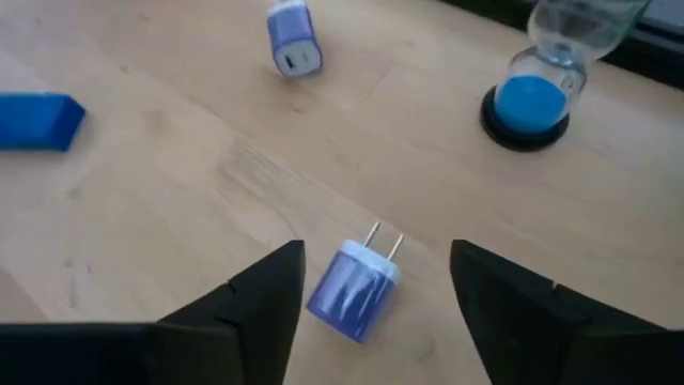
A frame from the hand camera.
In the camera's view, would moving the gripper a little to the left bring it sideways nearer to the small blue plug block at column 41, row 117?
yes
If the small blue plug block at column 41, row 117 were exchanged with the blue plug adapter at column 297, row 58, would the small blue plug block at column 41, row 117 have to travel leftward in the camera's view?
no
